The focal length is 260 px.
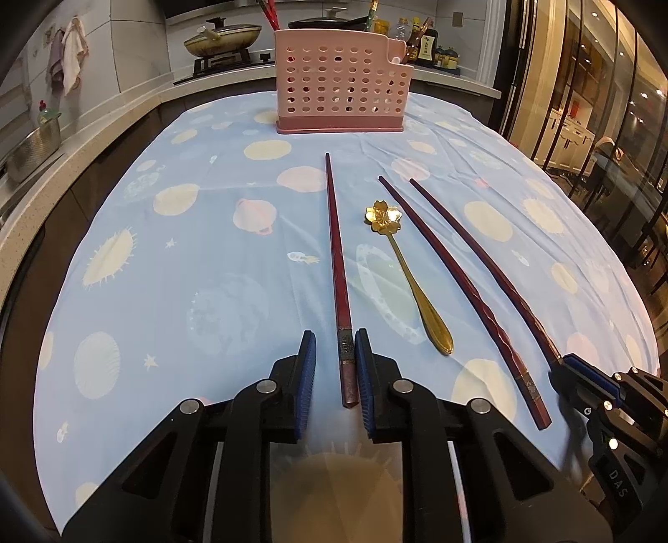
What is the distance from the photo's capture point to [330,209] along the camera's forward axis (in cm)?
19.4

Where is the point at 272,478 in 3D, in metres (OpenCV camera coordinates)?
(-0.027, 0.089, 0.082)

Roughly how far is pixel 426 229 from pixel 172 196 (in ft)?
0.752

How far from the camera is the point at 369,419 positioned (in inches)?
2.66

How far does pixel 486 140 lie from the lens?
1.180ft

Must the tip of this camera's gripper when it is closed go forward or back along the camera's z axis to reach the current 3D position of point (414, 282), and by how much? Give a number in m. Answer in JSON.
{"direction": "forward", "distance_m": 0.023}

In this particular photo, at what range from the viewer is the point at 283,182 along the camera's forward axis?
0.218 metres

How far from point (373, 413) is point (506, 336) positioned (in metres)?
0.110

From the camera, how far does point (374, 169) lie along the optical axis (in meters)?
0.239

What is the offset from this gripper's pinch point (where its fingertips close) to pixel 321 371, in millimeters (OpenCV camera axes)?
(-6, 13, -13)

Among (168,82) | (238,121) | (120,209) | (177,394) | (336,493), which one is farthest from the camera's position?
(168,82)

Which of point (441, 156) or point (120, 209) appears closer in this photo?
point (120, 209)

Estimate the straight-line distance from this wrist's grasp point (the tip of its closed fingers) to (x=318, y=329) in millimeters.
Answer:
9

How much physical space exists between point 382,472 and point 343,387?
45 millimetres

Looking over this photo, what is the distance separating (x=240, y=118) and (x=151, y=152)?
154 mm

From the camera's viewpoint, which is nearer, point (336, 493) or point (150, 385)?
point (336, 493)

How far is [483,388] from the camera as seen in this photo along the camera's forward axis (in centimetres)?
11.0

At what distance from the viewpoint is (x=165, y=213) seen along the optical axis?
18.8cm

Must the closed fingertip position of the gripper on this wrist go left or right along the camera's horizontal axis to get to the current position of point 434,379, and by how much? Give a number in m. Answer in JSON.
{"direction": "right", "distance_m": 0.051}

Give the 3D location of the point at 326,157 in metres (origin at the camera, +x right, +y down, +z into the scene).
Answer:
(-0.009, -0.119, 0.250)

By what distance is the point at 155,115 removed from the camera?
53.1 centimetres

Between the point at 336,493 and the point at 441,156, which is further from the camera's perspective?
the point at 441,156

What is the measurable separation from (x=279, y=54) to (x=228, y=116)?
18.4cm

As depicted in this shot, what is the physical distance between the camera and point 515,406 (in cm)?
10.1

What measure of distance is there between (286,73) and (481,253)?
290 millimetres

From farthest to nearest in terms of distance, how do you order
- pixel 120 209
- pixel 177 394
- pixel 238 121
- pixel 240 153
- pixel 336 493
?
pixel 238 121 → pixel 240 153 → pixel 120 209 → pixel 177 394 → pixel 336 493

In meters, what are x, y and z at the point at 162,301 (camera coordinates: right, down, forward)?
(-0.109, 0.019, 0.136)
